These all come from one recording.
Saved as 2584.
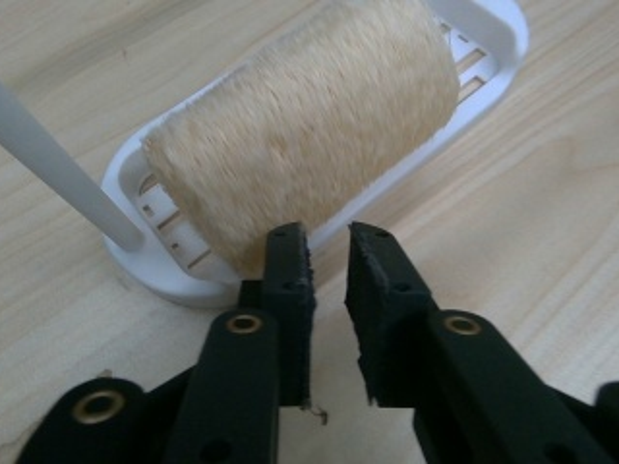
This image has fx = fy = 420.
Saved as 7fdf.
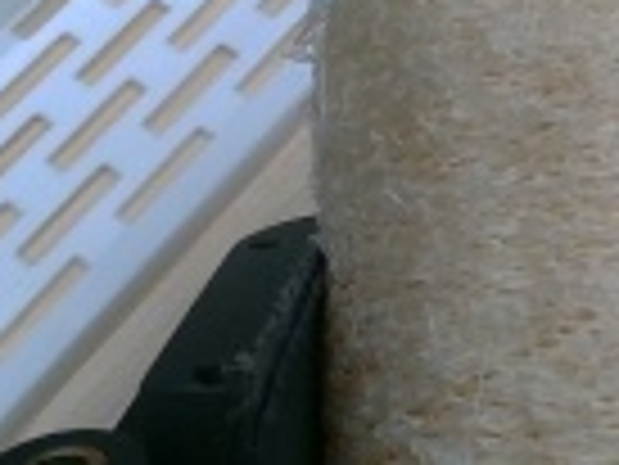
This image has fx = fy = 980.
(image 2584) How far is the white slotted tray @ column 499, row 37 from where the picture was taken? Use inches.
6.2 inches
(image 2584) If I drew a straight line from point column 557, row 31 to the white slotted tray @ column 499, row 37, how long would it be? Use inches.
1.4 inches
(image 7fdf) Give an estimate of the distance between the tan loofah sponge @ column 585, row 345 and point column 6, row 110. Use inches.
6.3 inches
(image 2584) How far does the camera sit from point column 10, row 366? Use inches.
4.9 inches
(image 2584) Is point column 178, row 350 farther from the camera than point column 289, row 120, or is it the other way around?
Point column 178, row 350
